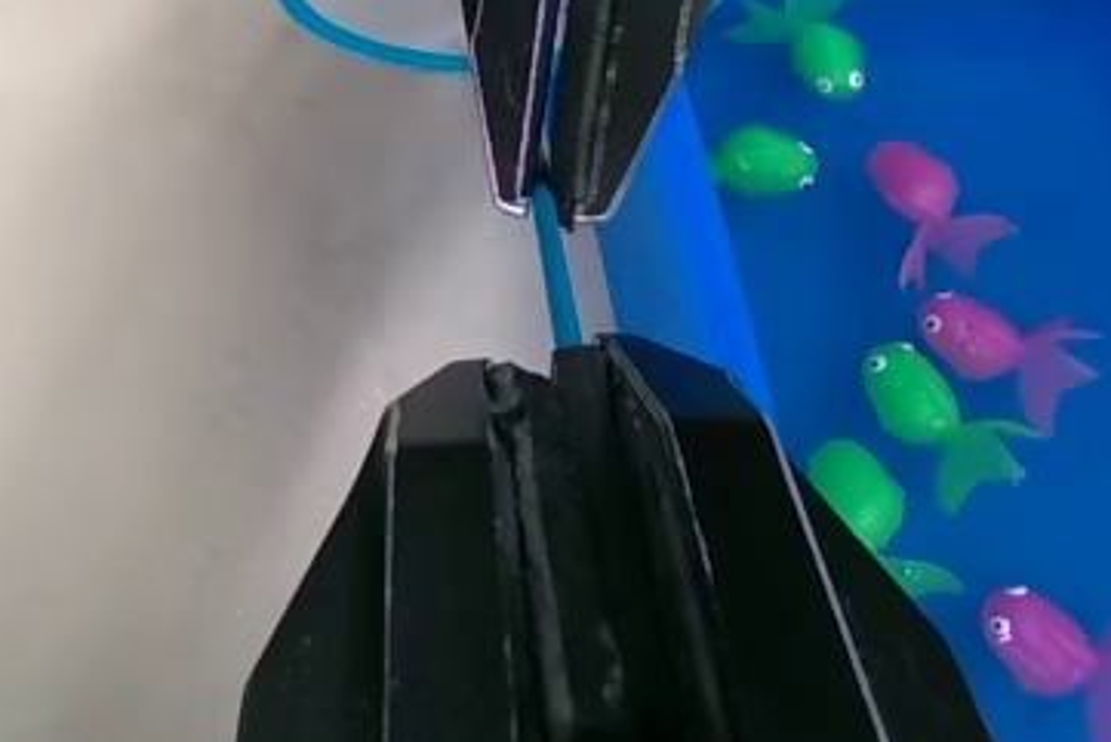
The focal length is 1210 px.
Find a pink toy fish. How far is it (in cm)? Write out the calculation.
Position in the image: (964, 334)
Opposite edges: (939, 292), (1072, 386)
Size in pixels = sqrt((1072 - 939)**2 + (386 - 292)**2) = 163 px
Actual size ~ 3.7 cm
Depth = focal length * actual size / size in pixels = 1210 * 3.7 / 163 = 27.5 cm
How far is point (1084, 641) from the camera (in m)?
0.236
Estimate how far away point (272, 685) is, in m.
0.064
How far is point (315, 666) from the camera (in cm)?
6.4
